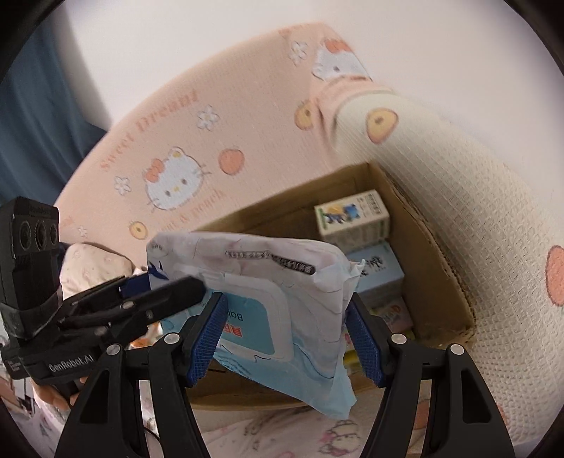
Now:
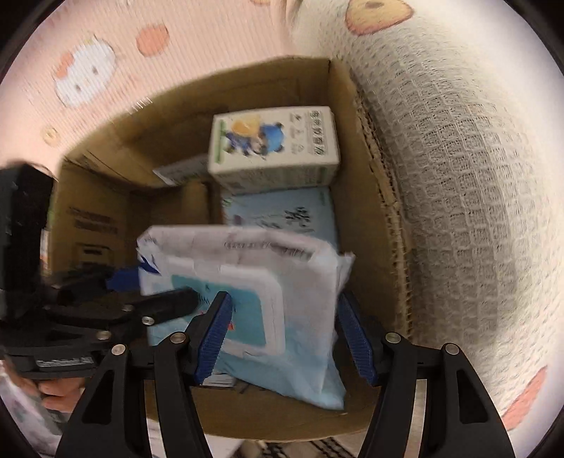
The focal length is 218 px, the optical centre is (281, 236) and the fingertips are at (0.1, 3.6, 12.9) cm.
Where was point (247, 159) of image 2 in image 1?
[341, 225]
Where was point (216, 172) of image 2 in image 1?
[324, 235]
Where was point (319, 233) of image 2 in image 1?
[389, 270]
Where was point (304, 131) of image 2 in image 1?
[367, 205]
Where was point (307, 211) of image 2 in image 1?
[379, 258]
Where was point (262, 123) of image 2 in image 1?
[343, 205]
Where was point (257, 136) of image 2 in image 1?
[343, 213]
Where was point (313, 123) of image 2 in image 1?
[370, 200]
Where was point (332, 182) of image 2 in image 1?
[389, 234]
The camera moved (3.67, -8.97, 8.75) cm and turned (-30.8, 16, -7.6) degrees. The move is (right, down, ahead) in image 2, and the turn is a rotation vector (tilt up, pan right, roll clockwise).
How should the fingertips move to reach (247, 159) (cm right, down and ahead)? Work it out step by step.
In image 1: (341, 225)
Lens distortion: small
Without the rotation = (341, 225) rotated by (30.8, -16, 7.6) degrees = (292, 100)
Parallax in y = 100 - 159 = -59 px
Pixels from centre = 100 - 236 = -136 px
Depth = (focal length * move down - pixels from centre * move ahead) / parallax = (218 * (-8.97) - (-136) * 8.75) / (-59) = (-1955.46 - (-1190)) / (-59) = -765.46 / (-59) = 13.0 cm
Right of the camera ~ -2.2 cm
Down from the camera ~ -4.9 cm
Offset = (right, down, depth) - fingertips = (-2.2, -4.9, 13.0) - (0.1, 3.6, 12.9) = (-2.3, -8.5, 0.1) cm
Would the fingertips close on that exact spot? no
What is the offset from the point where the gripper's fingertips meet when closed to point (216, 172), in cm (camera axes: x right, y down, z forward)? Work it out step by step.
In image 1: (324, 235)
Lens distortion: too large to triangulate
Depth ~ 14.0 cm
Right of the camera ~ -4.5 cm
Down from the camera ~ -4.4 cm
Offset = (right, down, depth) - fingertips = (-4.5, -4.4, 14.0) - (0.1, 3.6, 12.9) = (-4.6, -8.0, 1.1) cm
Would the fingertips close on that exact spot? no
